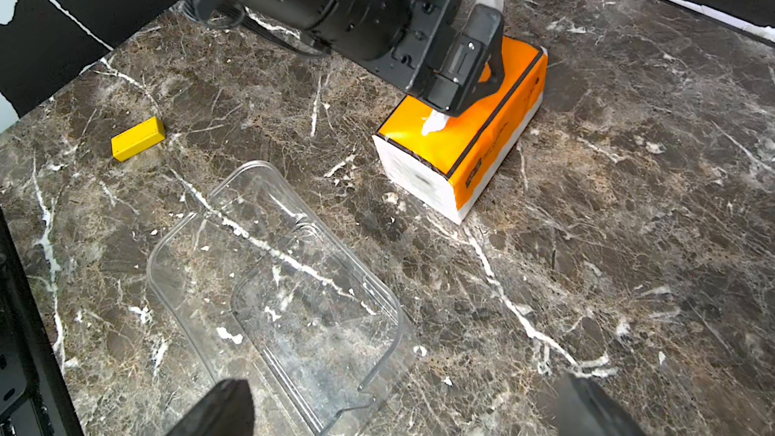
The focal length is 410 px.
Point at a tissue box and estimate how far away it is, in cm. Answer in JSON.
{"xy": [442, 164], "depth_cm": 33.1}
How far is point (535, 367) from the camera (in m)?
0.321
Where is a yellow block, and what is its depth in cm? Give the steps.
Pixel: (132, 142)
Edges: (112, 152), (162, 126)
Size in the image = sqrt((162 - 112)**2 + (152 - 126)**2) = 56 px
Actual size ~ 6.5 cm
Distance from the camera = focal length * actual size / size in the image = 410 * 6.5 / 56 = 47.6 cm
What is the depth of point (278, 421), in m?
0.334
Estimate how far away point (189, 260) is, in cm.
41.9
